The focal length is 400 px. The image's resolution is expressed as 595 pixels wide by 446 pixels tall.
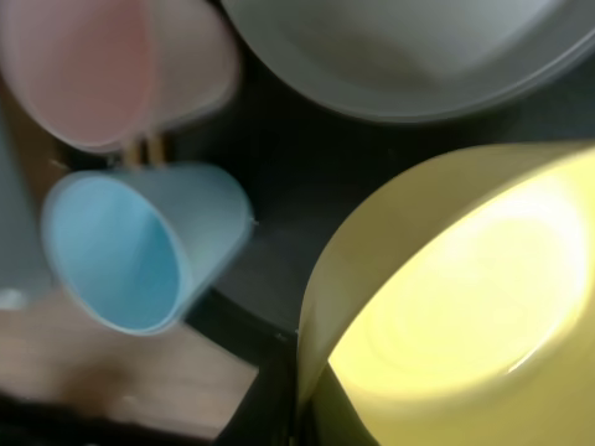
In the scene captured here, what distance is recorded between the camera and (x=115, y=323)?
196 millimetres

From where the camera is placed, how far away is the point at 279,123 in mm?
223

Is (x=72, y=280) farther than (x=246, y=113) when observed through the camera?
No

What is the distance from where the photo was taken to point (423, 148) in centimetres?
19.9

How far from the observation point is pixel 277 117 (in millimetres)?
223

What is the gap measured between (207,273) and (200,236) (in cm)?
1.9

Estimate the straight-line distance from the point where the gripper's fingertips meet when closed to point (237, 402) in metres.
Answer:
0.244

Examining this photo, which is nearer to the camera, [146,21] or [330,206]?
[146,21]

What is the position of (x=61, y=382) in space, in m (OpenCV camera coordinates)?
(-0.234, 0.158, 0.394)

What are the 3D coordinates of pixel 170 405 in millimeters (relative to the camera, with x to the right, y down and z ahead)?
(-109, 157, 343)

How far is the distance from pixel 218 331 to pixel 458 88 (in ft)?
0.697

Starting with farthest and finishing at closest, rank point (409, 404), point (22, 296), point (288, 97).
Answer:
point (22, 296) → point (288, 97) → point (409, 404)

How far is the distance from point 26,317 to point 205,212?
29.9cm

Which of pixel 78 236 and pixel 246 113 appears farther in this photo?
pixel 246 113

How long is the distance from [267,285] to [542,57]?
0.189 metres

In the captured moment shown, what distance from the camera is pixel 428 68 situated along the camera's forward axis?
0.186 m

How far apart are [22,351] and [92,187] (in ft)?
1.054

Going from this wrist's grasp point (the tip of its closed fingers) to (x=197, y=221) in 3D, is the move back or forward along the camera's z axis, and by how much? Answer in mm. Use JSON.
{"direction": "forward", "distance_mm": 90}

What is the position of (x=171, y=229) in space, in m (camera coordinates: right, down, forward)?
(-0.051, 0.003, 0.164)

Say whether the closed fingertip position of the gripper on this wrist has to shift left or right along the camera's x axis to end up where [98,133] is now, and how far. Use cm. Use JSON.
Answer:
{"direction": "left", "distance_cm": 8.1}

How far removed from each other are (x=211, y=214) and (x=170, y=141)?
8.3 cm

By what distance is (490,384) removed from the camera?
0.152 metres

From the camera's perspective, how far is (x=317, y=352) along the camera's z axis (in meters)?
0.083

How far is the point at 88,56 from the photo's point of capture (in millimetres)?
156

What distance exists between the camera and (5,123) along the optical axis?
0.984ft

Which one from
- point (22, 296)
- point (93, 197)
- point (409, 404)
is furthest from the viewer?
point (22, 296)

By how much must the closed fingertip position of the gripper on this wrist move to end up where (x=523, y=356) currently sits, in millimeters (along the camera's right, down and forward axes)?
(87, 16, 58)
